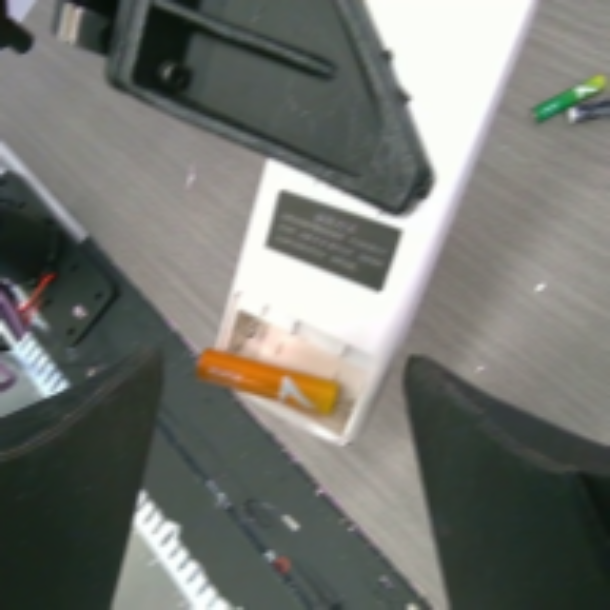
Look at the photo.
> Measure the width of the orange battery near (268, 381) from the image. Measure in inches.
0.4
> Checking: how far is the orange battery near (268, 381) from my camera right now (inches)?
5.8
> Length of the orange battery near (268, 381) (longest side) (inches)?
1.7
